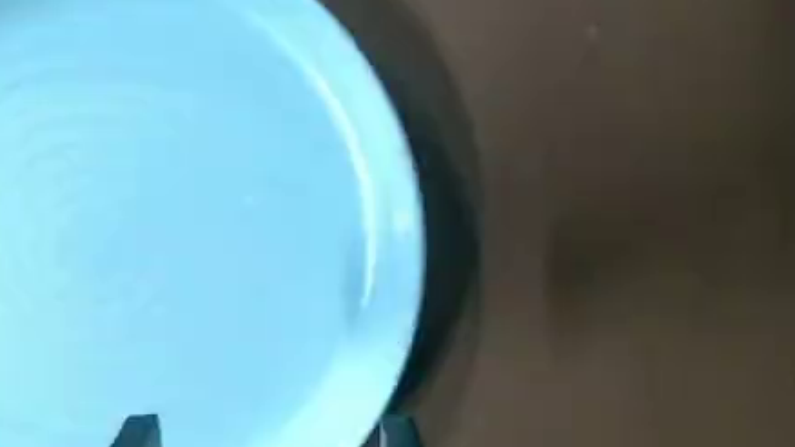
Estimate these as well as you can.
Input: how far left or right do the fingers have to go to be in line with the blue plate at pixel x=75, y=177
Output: 59 mm to the left
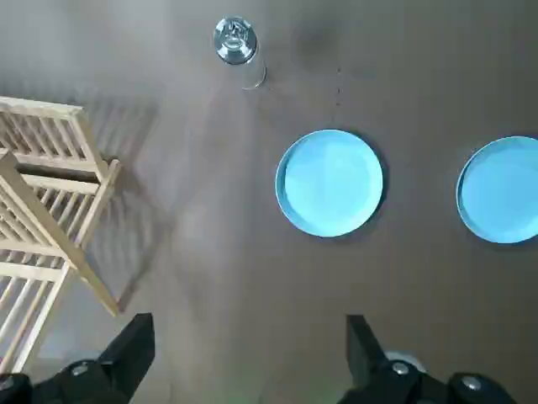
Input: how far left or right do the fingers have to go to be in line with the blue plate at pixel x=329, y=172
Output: 112 mm to the right
